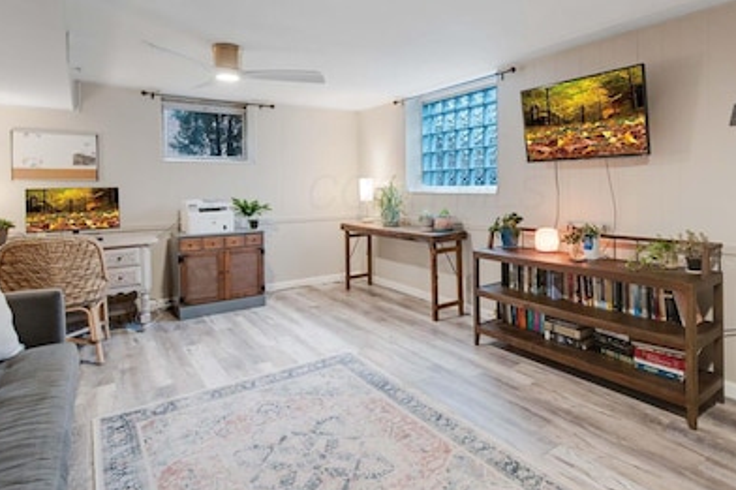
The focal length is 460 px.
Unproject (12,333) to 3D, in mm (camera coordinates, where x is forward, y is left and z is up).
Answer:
(2297, 1519, -355)

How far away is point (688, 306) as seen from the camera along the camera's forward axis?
220cm

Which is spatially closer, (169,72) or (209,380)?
(209,380)

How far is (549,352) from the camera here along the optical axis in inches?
118

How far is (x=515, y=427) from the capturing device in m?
2.38

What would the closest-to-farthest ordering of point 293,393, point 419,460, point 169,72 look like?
1. point 419,460
2. point 293,393
3. point 169,72

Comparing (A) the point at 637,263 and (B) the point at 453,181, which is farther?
(B) the point at 453,181

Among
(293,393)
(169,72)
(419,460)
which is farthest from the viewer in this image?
(169,72)

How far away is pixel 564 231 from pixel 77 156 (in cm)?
438

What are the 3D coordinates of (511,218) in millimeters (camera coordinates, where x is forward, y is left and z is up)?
(3537, -1160, 224)

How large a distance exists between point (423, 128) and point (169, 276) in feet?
9.99

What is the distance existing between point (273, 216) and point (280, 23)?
303 cm

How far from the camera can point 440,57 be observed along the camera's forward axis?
339 cm

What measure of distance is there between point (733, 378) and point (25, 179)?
560cm

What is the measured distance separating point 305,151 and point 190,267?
1.88 metres

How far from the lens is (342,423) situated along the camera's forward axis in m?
2.54

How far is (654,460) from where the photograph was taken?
79.4 inches

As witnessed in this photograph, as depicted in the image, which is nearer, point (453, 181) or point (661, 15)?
point (661, 15)

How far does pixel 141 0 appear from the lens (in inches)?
96.3

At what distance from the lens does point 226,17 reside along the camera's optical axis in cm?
266

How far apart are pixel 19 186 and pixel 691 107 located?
5.34 meters

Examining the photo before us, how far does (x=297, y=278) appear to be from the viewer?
5.78m

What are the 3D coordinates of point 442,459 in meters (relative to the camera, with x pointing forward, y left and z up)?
(2.17, -0.35, -0.94)
